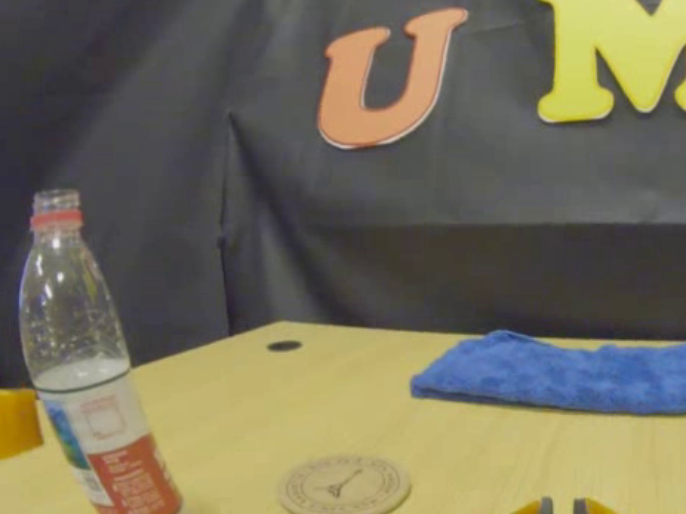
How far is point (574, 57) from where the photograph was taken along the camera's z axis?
629 millimetres

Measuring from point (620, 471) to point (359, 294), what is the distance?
69.3cm

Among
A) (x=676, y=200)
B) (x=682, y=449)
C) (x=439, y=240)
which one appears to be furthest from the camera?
(x=439, y=240)

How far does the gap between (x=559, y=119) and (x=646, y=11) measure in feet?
0.79

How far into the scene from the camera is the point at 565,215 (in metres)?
0.64

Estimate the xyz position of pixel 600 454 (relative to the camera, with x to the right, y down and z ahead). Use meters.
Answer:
(0.179, 0.163, 0.291)

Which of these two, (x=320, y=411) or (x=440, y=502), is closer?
(x=440, y=502)

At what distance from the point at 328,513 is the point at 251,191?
2.886 ft

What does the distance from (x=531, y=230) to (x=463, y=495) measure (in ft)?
1.67

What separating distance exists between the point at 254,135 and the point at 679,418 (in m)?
0.98

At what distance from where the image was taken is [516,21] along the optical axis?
2.306ft

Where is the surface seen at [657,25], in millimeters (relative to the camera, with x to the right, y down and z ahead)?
(395, -407, 534)

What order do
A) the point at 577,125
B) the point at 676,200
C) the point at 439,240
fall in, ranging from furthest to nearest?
the point at 439,240, the point at 577,125, the point at 676,200

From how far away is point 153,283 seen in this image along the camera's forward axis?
967mm

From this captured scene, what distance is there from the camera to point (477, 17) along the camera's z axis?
2.482ft

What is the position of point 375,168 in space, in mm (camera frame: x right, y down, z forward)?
(51, -181, 879)

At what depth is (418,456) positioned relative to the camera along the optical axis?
346 millimetres

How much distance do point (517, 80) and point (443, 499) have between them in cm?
68.4

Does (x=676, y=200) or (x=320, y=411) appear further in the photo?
(x=676, y=200)

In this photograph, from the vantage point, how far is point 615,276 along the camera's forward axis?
607mm

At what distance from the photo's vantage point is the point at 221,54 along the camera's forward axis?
39.59 inches

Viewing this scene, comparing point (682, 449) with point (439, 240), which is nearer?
point (682, 449)

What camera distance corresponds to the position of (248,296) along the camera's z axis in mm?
1069
